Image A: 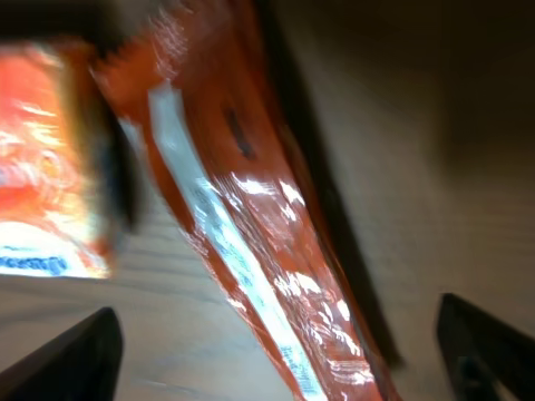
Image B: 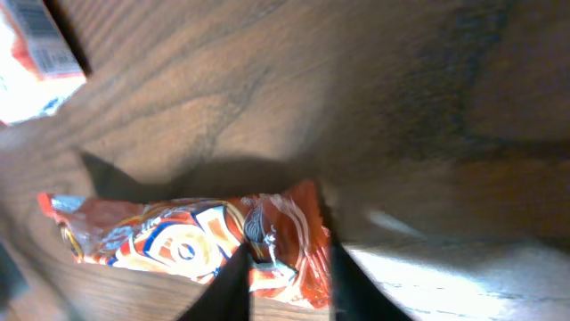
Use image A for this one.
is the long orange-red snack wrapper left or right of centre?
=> left
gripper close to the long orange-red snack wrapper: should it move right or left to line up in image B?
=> left
